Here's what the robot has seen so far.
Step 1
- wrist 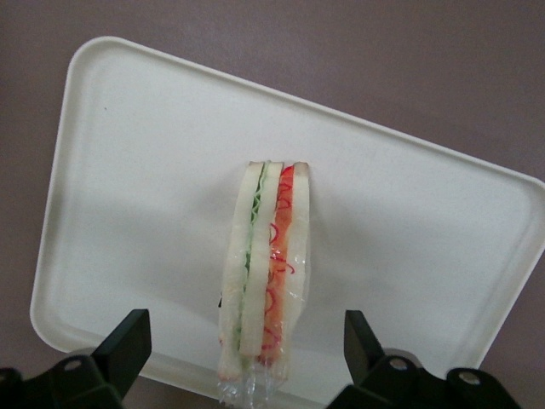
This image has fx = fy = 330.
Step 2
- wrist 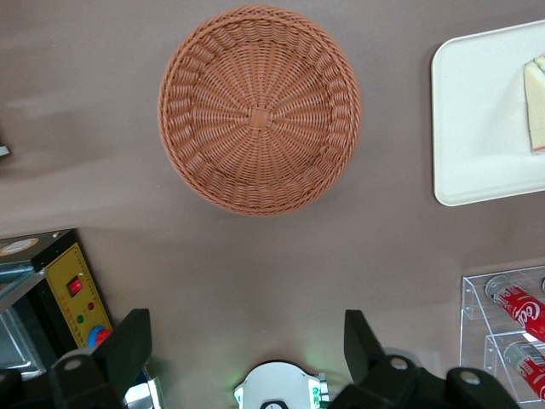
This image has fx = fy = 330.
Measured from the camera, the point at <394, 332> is 0.680 meters away.
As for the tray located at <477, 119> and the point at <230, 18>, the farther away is the tray located at <477, 119>.
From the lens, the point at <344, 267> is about 0.625 meters away.
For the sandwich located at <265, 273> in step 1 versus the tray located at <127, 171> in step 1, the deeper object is the tray.
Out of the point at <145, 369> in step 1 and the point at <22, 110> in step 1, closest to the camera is the point at <22, 110> in step 1.
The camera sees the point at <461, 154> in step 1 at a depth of 0.245 meters.
